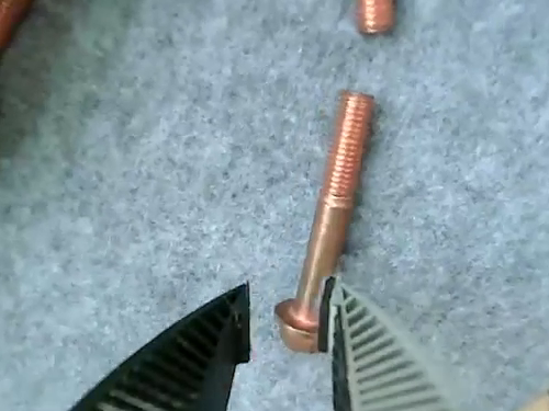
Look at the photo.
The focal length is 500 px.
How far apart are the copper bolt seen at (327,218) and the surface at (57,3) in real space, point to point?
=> The distance is about 8.9cm.
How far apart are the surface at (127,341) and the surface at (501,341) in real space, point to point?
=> The distance is about 12.0cm.
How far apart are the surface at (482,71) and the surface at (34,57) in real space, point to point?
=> The distance is about 11.5cm.
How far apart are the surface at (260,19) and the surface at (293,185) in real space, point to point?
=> The distance is about 4.4cm.
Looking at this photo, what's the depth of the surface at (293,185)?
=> It's roughly 14.0cm from the lens.
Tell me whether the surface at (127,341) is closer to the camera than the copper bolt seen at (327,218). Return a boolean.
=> false
